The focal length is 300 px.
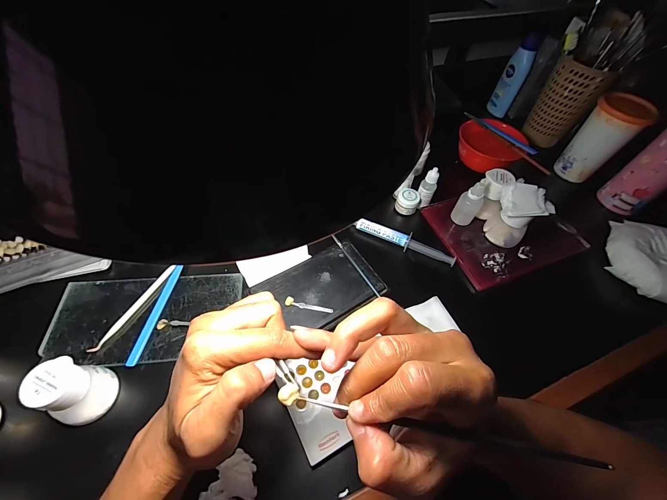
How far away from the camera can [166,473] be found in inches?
7.39

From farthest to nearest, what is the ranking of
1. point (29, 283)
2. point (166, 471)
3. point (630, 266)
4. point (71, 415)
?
point (630, 266) > point (29, 283) > point (71, 415) > point (166, 471)

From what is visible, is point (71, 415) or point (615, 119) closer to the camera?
point (71, 415)

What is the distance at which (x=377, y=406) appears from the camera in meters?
0.160

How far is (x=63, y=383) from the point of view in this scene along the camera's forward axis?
0.819 feet

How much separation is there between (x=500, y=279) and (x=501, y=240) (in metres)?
0.060

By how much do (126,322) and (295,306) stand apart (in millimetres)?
188

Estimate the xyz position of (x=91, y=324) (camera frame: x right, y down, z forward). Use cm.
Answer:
(-26.7, 8.3, 33.0)

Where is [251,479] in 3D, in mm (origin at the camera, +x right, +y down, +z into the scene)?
(-69, 192, 251)

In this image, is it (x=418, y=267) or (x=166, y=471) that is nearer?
(x=166, y=471)

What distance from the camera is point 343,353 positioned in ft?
0.550

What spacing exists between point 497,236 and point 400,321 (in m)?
0.318

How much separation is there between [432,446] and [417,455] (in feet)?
0.034

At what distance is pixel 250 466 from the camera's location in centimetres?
25.8

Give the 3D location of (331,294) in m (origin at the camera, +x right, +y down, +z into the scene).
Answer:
(-0.003, 0.053, 0.361)

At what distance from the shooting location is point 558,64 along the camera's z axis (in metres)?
0.495

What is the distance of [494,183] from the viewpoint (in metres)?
0.406

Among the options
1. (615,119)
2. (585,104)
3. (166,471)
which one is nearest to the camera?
(166,471)

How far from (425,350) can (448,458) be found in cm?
6.0

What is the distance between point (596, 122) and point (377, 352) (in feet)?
1.758

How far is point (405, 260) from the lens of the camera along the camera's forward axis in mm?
411

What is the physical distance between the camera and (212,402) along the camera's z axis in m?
0.165

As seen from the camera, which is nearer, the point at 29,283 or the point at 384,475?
the point at 384,475
